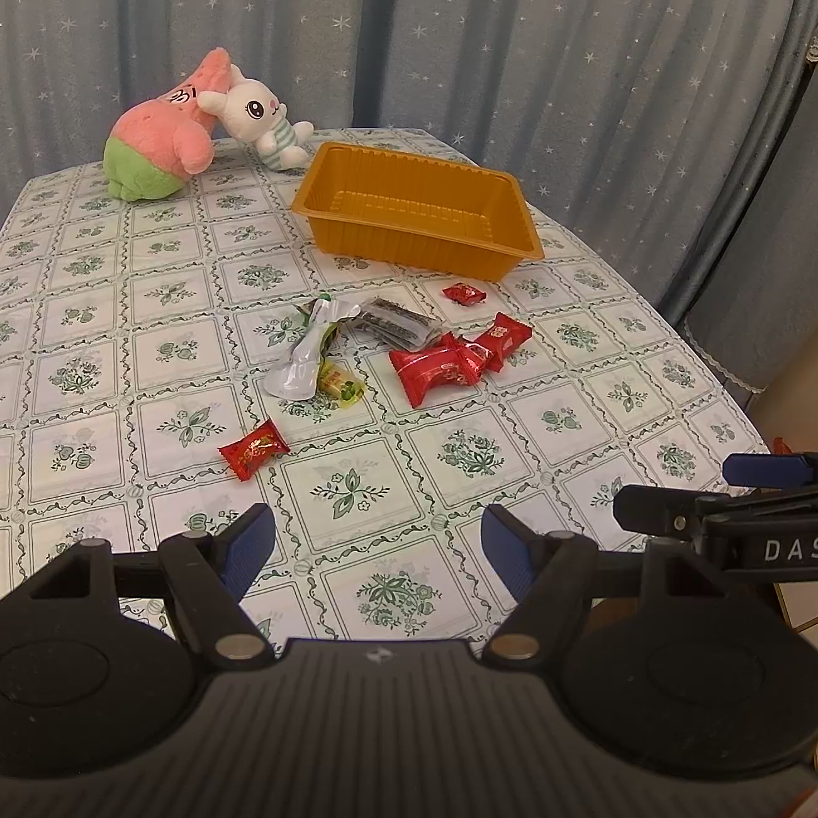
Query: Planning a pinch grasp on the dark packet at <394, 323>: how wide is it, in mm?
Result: ~38 mm
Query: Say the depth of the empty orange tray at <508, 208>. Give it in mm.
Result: ~569 mm
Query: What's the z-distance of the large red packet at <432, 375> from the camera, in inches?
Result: ~15.1 in
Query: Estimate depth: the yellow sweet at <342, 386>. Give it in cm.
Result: ~38.3 cm
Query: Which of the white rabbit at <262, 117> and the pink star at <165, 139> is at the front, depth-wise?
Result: the pink star
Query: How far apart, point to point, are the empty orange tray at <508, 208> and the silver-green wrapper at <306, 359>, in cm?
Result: ~36.8 cm
